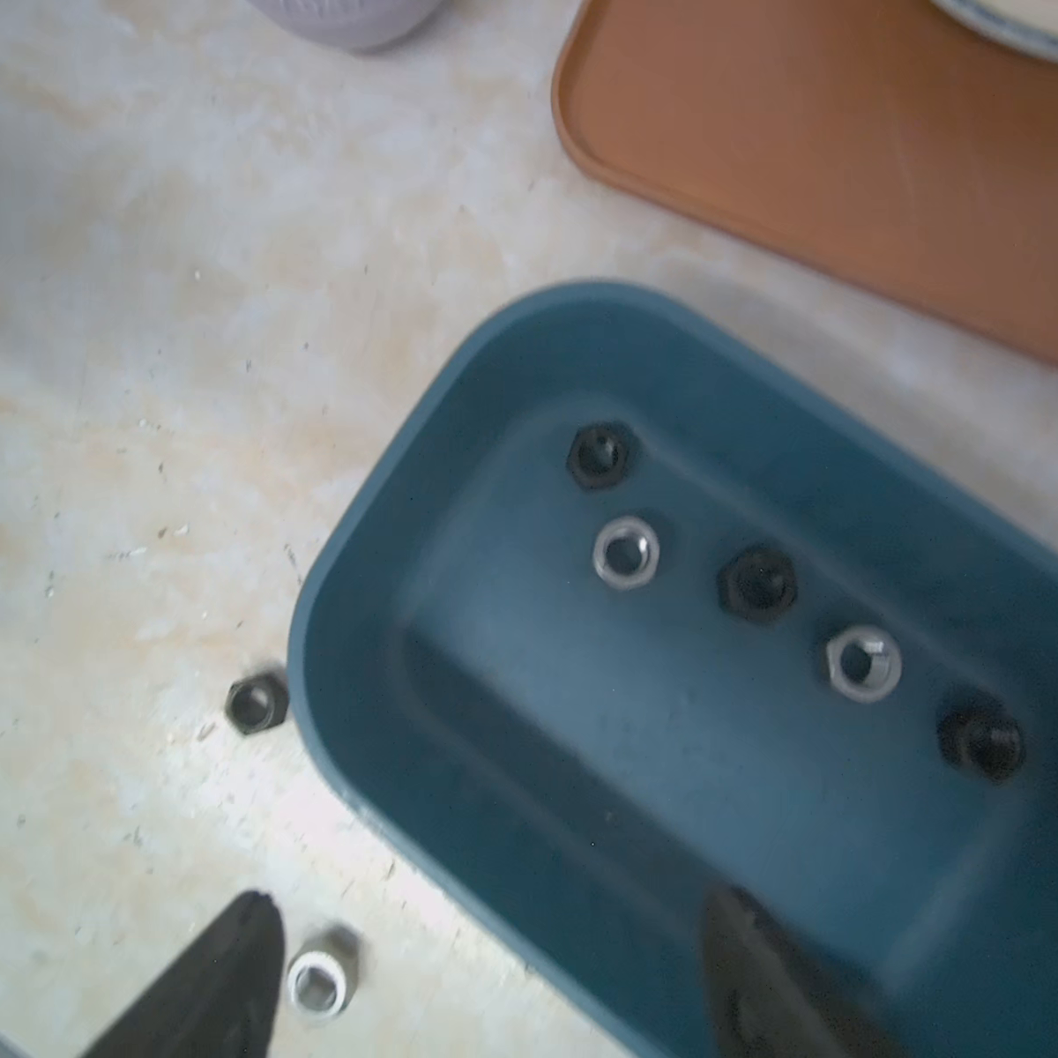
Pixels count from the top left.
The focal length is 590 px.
Input: Does the silver metal nut seen at <867, 685> appear somewhere other than right of the photo's centre?
1: no 2: yes
Output: 1
Input: With the least rotation, the arm should get the silver metal nut seen at <867, 685> off the edge of the image. Should the camera yaw right or left?
1: left 2: right
Output: 1
